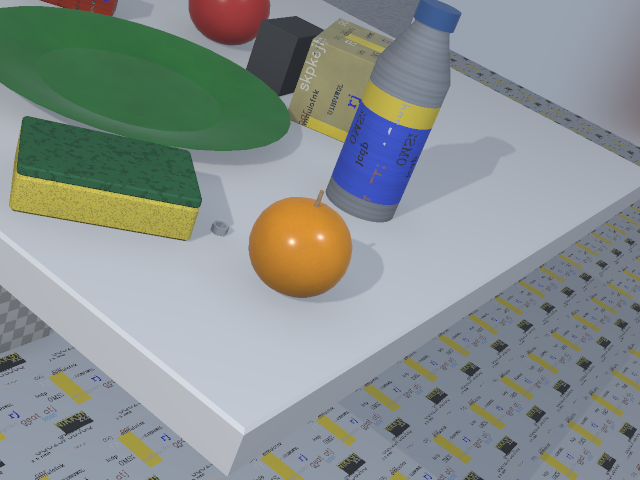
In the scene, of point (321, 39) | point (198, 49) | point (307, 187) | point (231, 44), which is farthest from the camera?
point (231, 44)

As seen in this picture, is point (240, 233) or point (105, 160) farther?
point (240, 233)

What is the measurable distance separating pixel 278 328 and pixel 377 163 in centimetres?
18.4

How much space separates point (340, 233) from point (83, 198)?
5.72 inches

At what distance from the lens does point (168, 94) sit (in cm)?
70.7

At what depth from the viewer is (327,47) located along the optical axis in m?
0.732

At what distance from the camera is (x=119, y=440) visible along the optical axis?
1.562 meters

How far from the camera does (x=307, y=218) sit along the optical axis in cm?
48.3

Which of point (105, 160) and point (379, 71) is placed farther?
point (379, 71)

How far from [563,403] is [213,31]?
5.369 feet

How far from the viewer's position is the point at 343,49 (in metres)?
0.734

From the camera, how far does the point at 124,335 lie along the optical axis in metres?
0.427

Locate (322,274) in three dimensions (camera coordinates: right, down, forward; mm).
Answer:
(1, 19, 484)

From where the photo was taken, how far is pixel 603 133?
4797 millimetres

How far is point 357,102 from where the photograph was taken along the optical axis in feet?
2.442

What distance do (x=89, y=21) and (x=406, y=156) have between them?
0.326 meters

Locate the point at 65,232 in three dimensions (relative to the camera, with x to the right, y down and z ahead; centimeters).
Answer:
(-14.1, -0.4, 48.6)

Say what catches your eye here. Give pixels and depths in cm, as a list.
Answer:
- plate (136, 80): 71.0 cm
- box (335, 78): 74.0 cm
